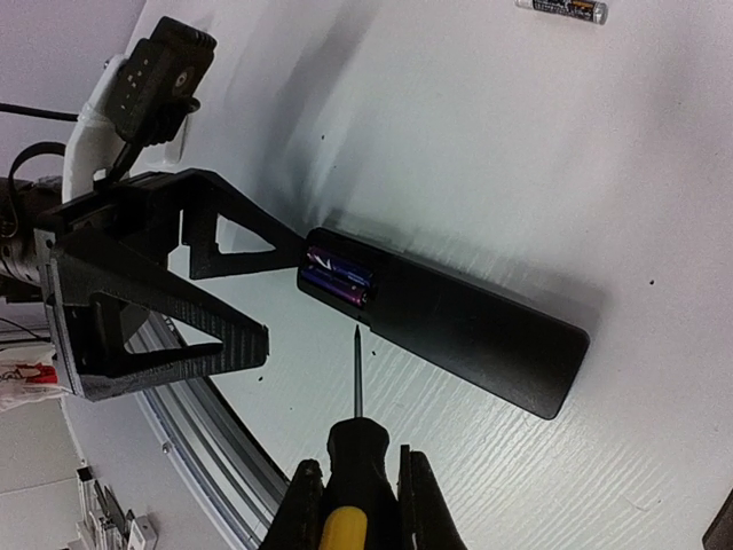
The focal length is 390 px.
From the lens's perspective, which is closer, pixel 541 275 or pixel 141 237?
pixel 541 275

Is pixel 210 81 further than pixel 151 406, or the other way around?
pixel 151 406

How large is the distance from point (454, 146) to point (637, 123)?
0.083 meters

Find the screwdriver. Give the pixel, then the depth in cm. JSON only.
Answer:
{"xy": [355, 441], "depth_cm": 9.7}

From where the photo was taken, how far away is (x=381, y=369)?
196 millimetres

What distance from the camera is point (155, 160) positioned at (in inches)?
13.61

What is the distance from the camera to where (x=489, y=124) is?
159 millimetres

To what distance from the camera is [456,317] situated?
0.158 m

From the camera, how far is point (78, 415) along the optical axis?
598 mm

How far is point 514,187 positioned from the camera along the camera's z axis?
15.4cm

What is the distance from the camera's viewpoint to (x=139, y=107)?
0.427 ft

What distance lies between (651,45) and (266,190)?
0.229 m

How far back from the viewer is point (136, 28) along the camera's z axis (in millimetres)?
441

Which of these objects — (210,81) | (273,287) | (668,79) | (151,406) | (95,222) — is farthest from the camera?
(151,406)

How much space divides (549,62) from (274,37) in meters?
0.195

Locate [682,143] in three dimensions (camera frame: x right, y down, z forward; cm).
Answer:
(12.5, -5.1, 11.0)

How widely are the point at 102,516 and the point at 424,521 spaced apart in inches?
32.39

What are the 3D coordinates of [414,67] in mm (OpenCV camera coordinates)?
(28, -106, 180)
